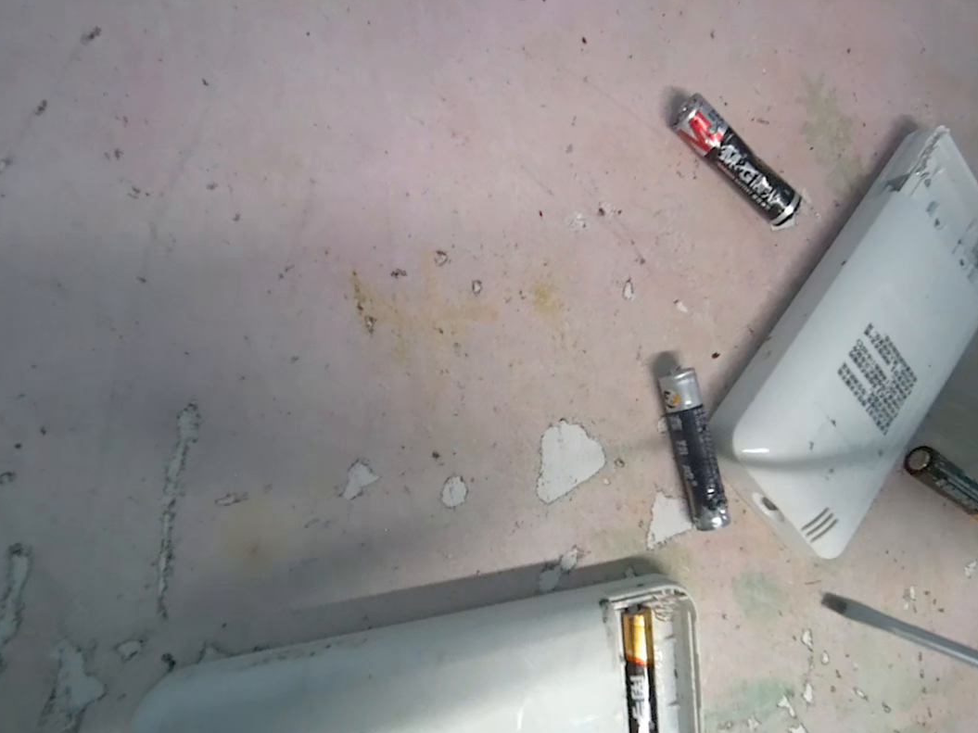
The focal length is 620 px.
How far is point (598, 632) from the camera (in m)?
0.152
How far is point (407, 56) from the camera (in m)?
0.149
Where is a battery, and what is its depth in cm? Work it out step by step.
Pixel: (703, 126)
Endpoints: (682, 107), (794, 218)
Apparent size = √((794 − 682)² + (218 − 107)²) = 158 px
Real size ≈ 4.5 cm
Depth = focal length × real size / apparent size = 620 × 4.5 / 158 = 17.7 cm
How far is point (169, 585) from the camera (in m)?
0.133
